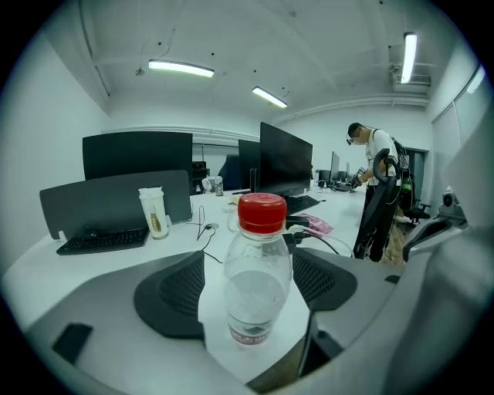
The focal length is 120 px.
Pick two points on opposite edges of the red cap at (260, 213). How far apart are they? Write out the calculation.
True size ≈ 3.1 cm
Edges: (238, 213), (286, 213)
Apparent size = 286 - 238 = 48 px
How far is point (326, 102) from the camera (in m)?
2.495
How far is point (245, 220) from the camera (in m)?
0.071
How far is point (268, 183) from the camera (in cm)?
60.7
